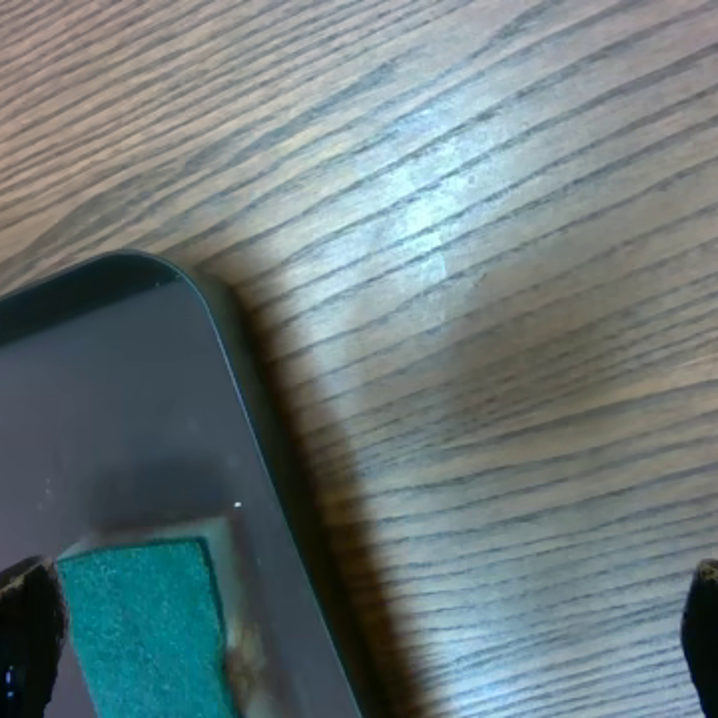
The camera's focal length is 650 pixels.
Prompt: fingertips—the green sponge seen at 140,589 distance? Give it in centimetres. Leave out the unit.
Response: 13.9

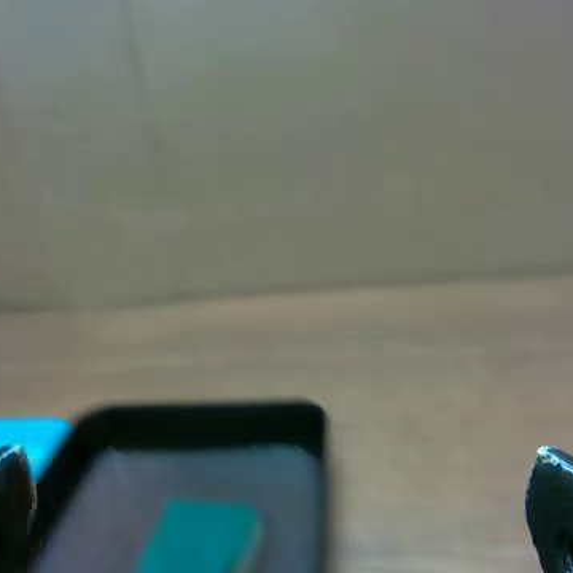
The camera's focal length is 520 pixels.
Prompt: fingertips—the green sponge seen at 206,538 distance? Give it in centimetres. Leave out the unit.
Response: 21.4

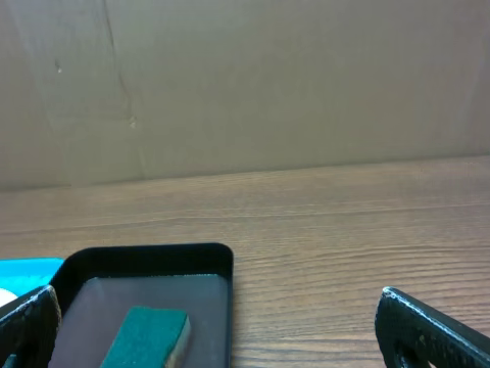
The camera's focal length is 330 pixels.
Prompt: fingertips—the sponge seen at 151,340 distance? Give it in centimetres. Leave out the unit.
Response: 20.6

